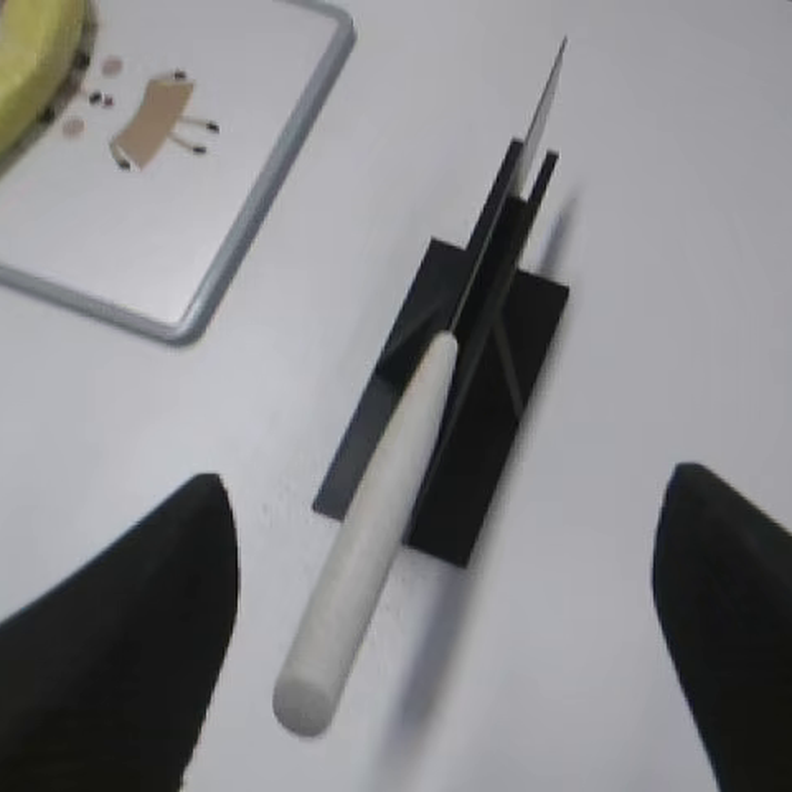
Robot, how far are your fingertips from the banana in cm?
roughly 40.2 centimeters

